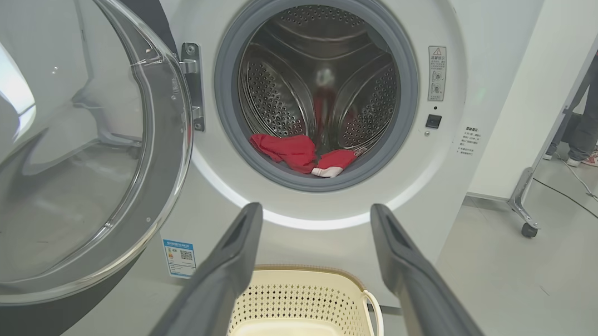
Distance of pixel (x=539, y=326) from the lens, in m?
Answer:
The camera is 0.597 meters from pixel (x=539, y=326).
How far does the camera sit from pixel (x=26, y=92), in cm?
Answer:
22.3 centimeters, roughly.
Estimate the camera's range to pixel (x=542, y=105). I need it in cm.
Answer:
89.6 centimeters or so.
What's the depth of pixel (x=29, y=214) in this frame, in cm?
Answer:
The camera is 23.8 centimeters from pixel (x=29, y=214).
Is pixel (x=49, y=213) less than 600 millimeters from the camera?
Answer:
Yes
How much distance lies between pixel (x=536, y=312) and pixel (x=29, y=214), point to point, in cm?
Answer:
Approximately 102.3 centimeters.
